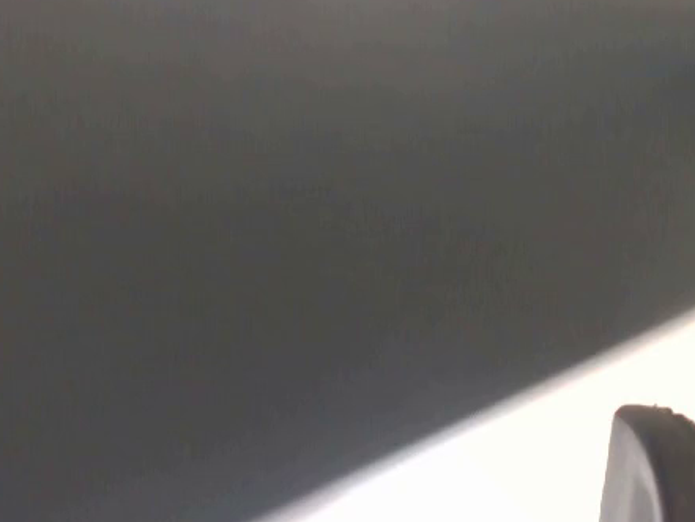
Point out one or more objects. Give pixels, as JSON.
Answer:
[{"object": "black lid", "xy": [301, 204]}]

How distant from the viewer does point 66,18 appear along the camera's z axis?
0.439 feet

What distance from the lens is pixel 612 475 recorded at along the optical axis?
0.115m

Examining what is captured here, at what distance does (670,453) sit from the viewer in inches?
3.86

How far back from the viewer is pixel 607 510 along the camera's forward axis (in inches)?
4.64

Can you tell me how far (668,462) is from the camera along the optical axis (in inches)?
3.78

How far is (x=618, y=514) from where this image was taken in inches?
4.34

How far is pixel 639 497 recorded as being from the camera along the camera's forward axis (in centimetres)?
10.0
